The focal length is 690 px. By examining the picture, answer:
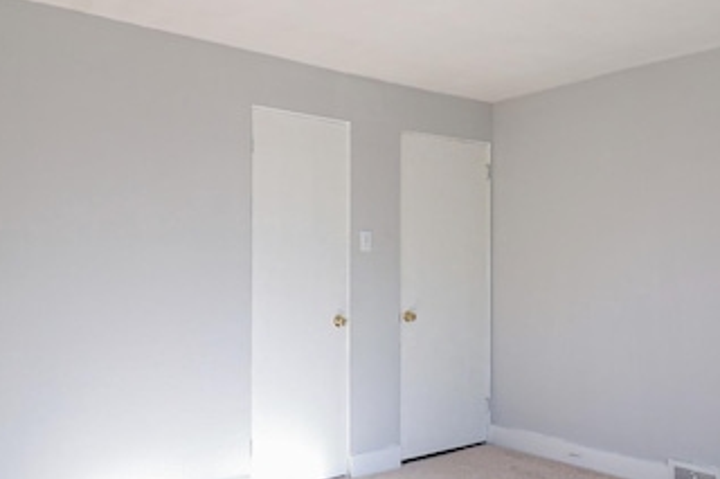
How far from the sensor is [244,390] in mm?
3840

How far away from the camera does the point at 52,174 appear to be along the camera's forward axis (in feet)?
10.9

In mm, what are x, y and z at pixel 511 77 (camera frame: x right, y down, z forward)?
(973, -1021, 4362)

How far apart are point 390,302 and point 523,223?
113cm

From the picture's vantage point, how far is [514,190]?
15.9 feet

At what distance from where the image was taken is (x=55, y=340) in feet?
10.8

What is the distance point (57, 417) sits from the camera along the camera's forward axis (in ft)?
10.7

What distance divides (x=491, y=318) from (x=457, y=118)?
4.82ft

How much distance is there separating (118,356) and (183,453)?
24.5 inches

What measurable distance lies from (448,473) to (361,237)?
1585 mm

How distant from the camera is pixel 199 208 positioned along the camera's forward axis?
3737 millimetres

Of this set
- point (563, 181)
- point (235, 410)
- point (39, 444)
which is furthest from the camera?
point (563, 181)

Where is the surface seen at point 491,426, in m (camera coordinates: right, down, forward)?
(0.98, 1.38, 4.93)

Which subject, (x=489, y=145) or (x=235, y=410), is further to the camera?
(x=489, y=145)

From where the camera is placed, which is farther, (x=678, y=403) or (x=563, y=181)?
(x=563, y=181)

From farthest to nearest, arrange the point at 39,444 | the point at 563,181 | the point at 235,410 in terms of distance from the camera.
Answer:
the point at 563,181
the point at 235,410
the point at 39,444

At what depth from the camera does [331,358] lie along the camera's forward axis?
4.22 metres

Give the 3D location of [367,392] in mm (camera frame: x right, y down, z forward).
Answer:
(59, 977, 4337)

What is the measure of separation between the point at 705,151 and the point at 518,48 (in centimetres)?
119

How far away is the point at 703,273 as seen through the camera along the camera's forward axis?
3.70 m

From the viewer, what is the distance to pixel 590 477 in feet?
13.3

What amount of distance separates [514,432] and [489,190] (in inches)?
69.3
